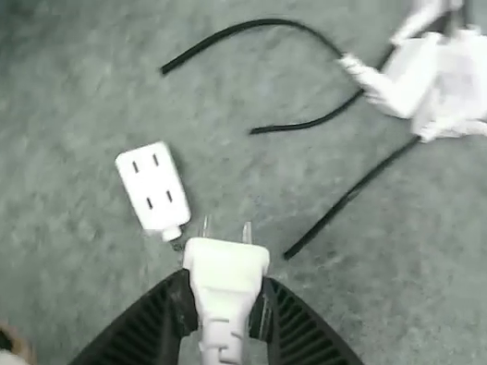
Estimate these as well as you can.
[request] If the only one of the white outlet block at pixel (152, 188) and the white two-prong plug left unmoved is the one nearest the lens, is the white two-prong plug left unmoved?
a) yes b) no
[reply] a) yes
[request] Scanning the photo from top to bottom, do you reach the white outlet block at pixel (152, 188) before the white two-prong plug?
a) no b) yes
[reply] b) yes
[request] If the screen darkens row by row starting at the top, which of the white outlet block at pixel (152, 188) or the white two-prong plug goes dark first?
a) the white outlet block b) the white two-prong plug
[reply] a) the white outlet block
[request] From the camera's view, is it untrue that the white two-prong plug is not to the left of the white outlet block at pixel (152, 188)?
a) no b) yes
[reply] a) no
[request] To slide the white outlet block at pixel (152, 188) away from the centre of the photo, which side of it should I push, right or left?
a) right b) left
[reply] a) right
